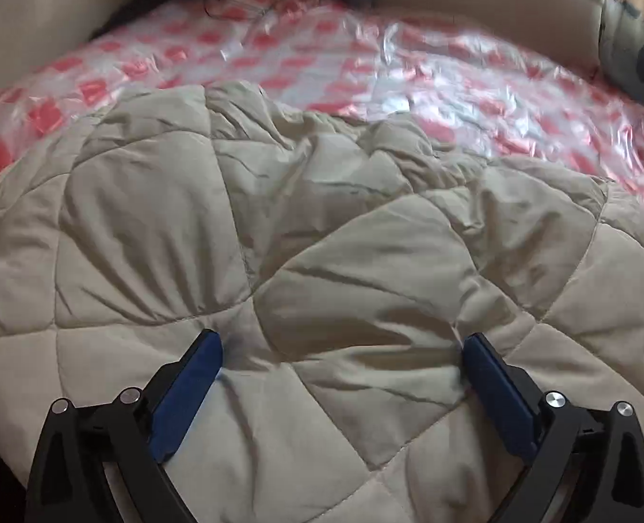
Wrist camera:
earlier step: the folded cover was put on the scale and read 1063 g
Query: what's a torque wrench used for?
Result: tightening bolts to a set torque
Query: Could you work out the distance between pixel 452,386 and the red-and-white checked plastic sheet at 390,67? (Unit: cm) Roughly is fine.
Result: 53 centimeters
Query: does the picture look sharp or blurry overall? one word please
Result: sharp
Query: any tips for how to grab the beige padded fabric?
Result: pinch a fold gently, don't yank the stitching
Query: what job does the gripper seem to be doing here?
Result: handling or spreading a quilted cover
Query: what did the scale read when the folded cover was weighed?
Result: the scale read 1063 g.
Query: Of pixel 376,106 and the red-and-white checked plastic sheet at 390,67, which one is farther from the camera?
Result: The red-and-white checked plastic sheet at 390,67
